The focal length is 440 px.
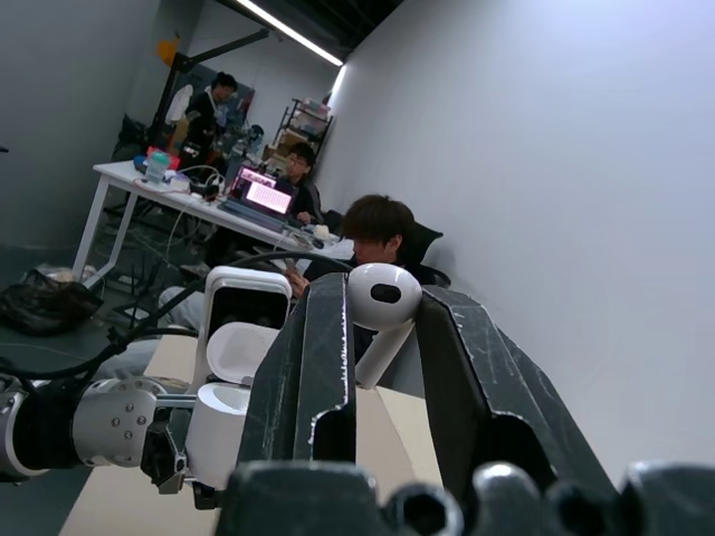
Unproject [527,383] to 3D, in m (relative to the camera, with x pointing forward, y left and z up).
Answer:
(0.064, -0.026, -0.017)

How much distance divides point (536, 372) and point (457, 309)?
0.018m

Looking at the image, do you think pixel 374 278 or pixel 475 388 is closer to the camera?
pixel 475 388

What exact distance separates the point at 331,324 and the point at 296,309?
12 mm

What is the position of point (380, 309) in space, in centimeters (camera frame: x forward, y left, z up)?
(9.6, -0.6, -0.9)

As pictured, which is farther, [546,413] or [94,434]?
[94,434]

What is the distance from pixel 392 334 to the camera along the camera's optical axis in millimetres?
112

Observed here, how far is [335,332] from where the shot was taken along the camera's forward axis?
71 millimetres

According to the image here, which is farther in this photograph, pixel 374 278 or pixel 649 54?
pixel 649 54

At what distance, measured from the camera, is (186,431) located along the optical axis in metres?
0.254

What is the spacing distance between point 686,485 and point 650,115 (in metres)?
1.091

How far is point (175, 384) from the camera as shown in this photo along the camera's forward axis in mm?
292

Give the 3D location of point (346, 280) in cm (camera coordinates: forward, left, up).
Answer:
(9.6, 0.1, -0.3)

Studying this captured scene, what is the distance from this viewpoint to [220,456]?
0.648ft

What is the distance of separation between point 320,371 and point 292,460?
13 millimetres

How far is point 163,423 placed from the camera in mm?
265

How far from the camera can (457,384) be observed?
7.0 centimetres

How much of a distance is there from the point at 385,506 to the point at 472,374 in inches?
1.00

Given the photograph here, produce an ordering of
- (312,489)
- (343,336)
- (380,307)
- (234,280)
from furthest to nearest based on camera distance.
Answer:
1. (234,280)
2. (380,307)
3. (343,336)
4. (312,489)

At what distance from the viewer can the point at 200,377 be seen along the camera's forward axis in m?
0.240

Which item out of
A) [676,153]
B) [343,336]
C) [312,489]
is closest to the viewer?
[312,489]

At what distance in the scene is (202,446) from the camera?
20.2 cm

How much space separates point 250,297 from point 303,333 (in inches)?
6.51
